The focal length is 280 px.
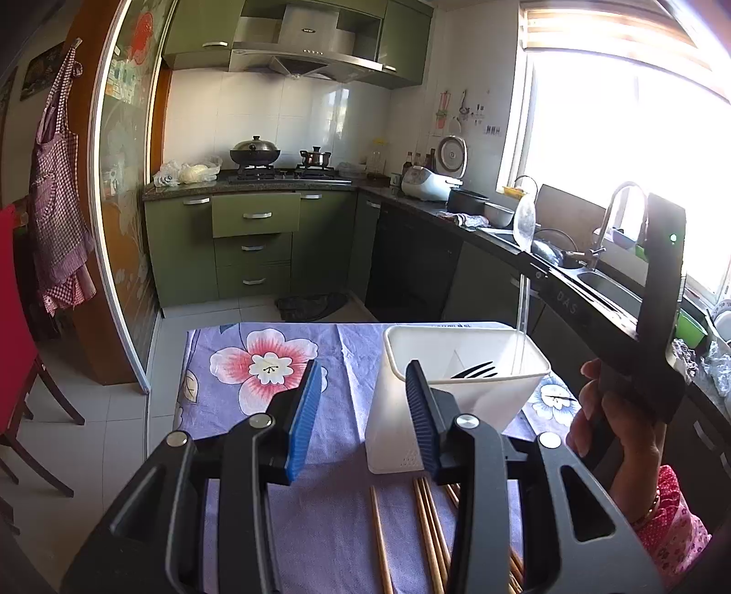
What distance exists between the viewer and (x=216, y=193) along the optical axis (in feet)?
4.16

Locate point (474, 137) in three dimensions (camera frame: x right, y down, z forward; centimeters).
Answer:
(69.8, -101.1, 143.6)

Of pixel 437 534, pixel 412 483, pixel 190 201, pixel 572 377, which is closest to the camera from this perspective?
pixel 437 534

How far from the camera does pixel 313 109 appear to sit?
1737 millimetres

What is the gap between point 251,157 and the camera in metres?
1.42

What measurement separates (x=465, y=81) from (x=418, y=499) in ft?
6.87

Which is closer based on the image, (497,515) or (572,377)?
(497,515)

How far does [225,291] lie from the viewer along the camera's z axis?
1604 millimetres

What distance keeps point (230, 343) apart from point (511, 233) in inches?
47.16

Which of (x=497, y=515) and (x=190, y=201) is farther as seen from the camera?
(x=190, y=201)

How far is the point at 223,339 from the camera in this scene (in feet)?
1.34

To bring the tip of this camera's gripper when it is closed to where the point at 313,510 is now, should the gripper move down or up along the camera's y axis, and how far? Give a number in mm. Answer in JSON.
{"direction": "down", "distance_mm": 168}

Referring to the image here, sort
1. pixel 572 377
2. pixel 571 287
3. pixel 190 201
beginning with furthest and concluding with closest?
pixel 190 201 > pixel 572 377 > pixel 571 287

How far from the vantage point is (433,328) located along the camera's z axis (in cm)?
23.4

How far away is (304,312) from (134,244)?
3.707 ft

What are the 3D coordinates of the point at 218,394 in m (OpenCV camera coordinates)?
(-0.188, 0.122, 0.317)

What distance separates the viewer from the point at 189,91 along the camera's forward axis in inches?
48.52

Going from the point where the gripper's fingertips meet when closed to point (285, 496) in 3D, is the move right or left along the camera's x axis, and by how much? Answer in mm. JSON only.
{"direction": "left", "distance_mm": 76}

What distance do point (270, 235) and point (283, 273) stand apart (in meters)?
0.28

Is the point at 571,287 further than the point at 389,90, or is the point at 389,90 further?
the point at 389,90

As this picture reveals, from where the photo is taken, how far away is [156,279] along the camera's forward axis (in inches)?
52.40

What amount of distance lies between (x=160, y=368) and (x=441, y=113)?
2349mm

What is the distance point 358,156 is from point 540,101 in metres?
1.49

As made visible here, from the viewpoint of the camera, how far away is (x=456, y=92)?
1.44m

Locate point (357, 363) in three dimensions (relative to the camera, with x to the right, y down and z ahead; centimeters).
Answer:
(-0.7, 9.4, 41.3)

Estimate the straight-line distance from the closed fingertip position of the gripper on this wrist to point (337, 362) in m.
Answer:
0.29

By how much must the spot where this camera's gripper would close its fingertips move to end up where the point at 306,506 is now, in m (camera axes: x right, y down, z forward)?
(-0.054, 0.166, 0.086)
